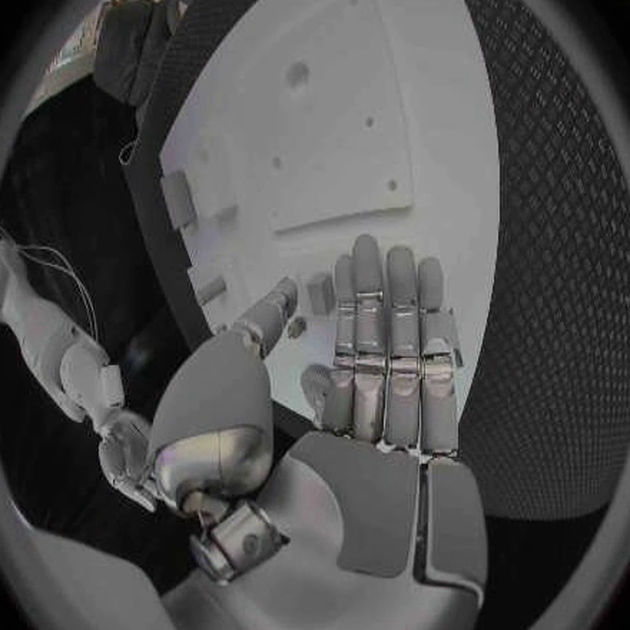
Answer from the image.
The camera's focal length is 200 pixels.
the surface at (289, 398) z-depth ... 0.278 m
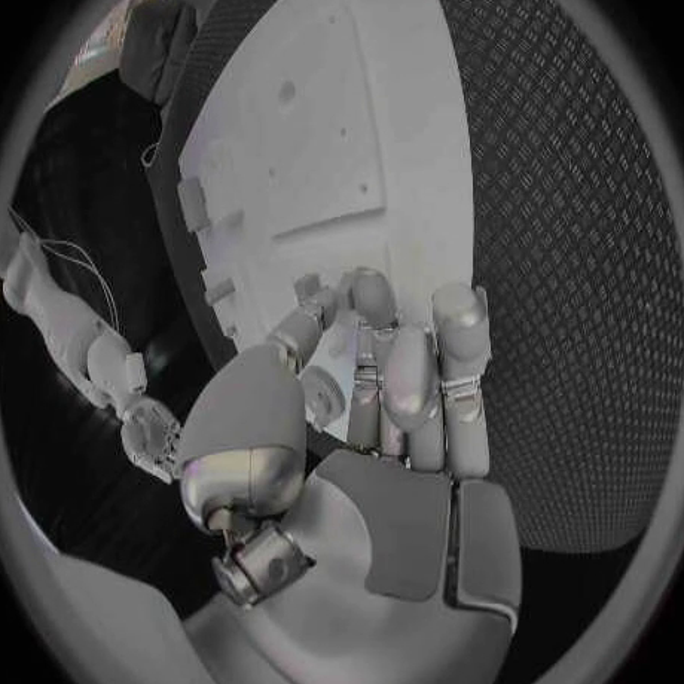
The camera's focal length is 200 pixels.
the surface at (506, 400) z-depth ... 0.115 m
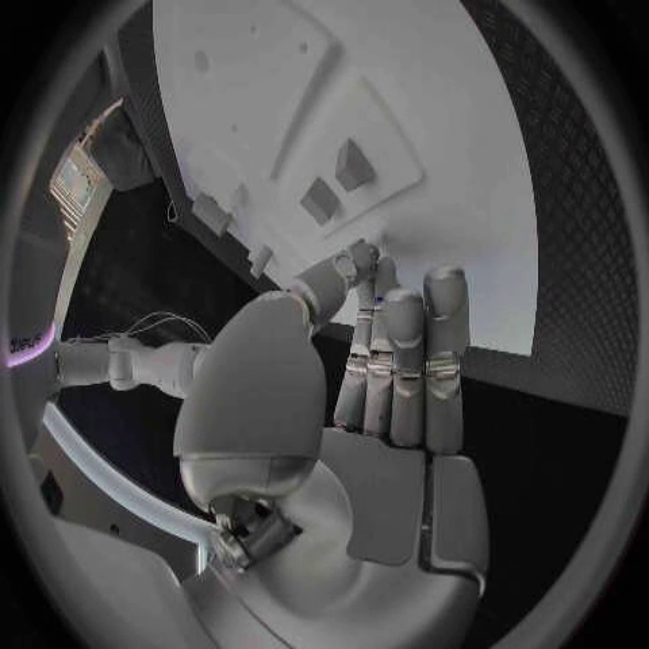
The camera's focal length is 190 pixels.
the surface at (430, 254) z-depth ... 0.115 m
